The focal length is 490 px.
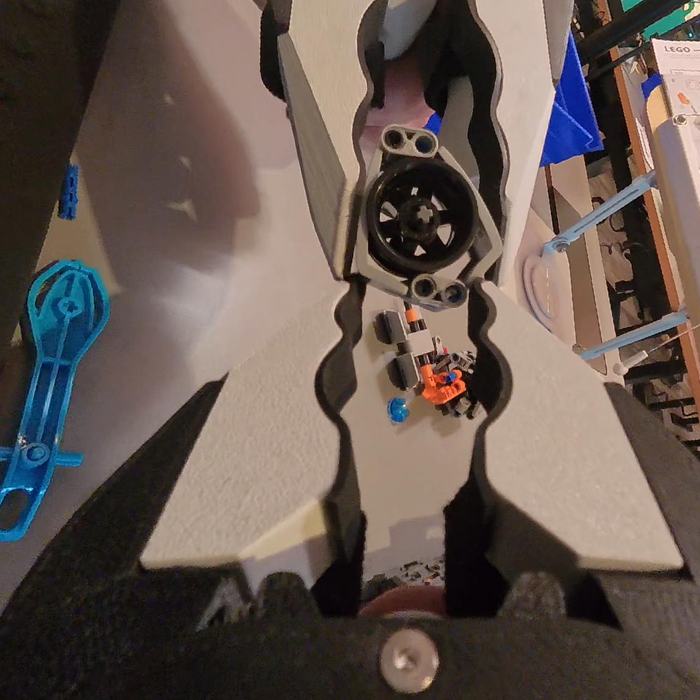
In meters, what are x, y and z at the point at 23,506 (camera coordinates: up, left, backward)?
(-0.051, 0.106, -0.185)

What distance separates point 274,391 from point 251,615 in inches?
1.40

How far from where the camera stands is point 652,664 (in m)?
0.05

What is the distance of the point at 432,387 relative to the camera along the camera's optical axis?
329mm

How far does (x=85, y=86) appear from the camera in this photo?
0.22 metres

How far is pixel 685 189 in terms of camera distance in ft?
1.21

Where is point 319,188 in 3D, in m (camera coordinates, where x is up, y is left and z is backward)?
(0.044, 0.007, -0.132)

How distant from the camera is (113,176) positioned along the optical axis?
0.23 meters

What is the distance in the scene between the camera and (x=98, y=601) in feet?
0.21

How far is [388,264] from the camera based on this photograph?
13.2 cm

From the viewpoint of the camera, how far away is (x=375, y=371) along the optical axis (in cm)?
31.5

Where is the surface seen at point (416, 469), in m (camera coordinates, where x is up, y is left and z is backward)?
(-0.076, -0.047, -0.319)

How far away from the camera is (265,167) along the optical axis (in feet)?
0.95

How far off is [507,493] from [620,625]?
0.02 metres
